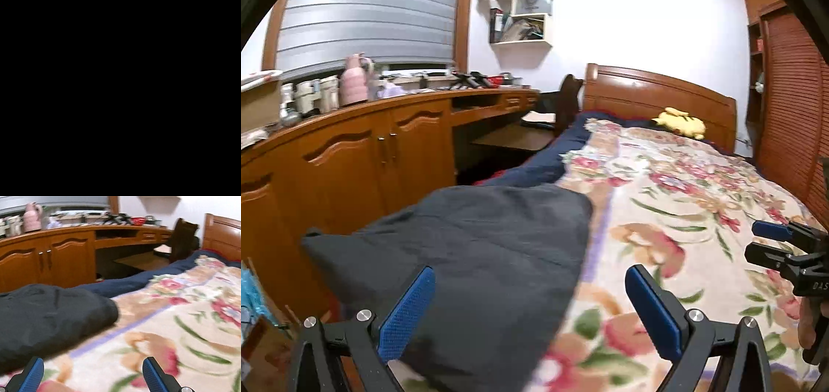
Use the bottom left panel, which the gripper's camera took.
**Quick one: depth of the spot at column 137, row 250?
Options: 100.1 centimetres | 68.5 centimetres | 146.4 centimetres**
146.4 centimetres

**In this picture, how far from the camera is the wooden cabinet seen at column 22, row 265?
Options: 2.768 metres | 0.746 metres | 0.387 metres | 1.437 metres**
0.746 metres

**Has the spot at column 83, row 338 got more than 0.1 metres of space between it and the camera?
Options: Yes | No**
Yes

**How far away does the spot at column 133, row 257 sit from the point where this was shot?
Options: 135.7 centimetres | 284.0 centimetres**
135.7 centimetres

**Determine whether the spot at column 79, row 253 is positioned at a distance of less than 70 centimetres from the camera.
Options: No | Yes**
No

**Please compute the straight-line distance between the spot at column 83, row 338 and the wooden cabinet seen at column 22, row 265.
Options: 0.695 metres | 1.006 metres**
0.695 metres

